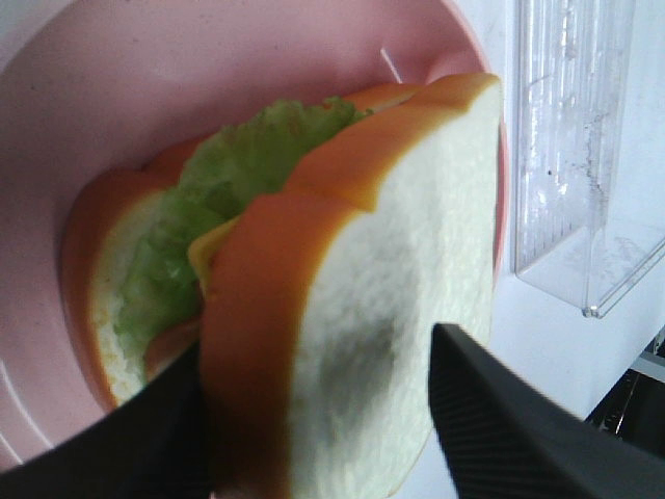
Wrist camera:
left/right distance from the fingertips to the pink plate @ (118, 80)
Spell it out.
Five centimetres left.
How far ahead along the tool axis is the pink plate from the TCP? Spell it out.
Three centimetres.
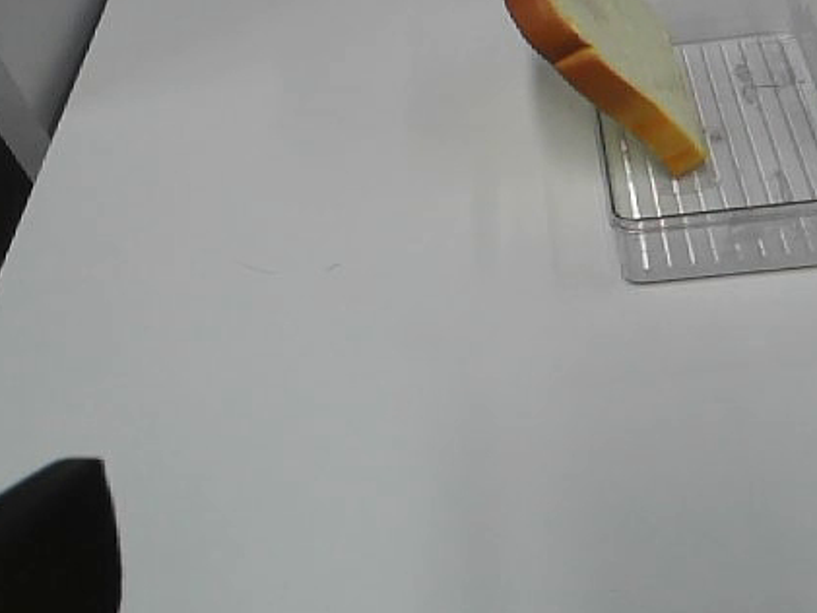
left/right distance from the fingertips to the crust @ (528, 4)
Spell it out.
Two centimetres right.
How far ahead along the tool axis is the bread slice @ (575, 10) from the TCP? Spell it out.
Thirty-four centimetres.
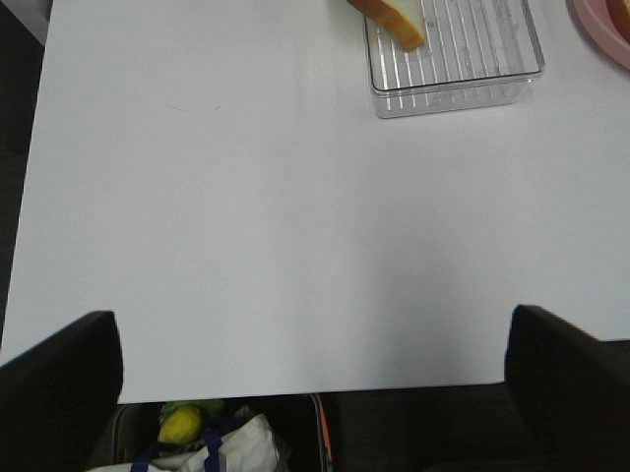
left/right distance from the fingertips to the bread slice @ (399, 17)
Spell it out.
Eight centimetres right.
How far ahead along the tool axis is the pink plate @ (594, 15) from the TCP? Spell it out.
Thirty-three centimetres.
